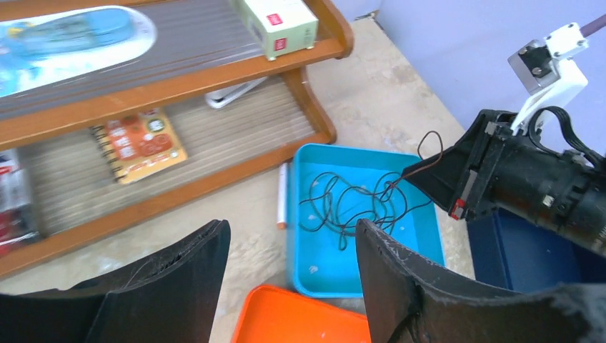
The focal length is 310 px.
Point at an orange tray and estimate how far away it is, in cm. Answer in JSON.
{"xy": [283, 317], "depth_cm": 35.5}
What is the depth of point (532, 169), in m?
0.24
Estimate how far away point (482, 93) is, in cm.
52.1
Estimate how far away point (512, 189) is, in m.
0.25
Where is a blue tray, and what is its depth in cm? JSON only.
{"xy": [322, 271], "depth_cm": 38.7}
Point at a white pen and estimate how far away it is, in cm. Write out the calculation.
Location: (283, 180)
Edge pixels: (281, 229), (283, 164)
Size in pixels = sqrt((283 - 281)^2 + (229 - 164)^2) = 65 px
Actual size: about 9.1 cm
Depth = focal length * actual size / size in pixels = 310 * 9.1 / 65 = 43.4 cm
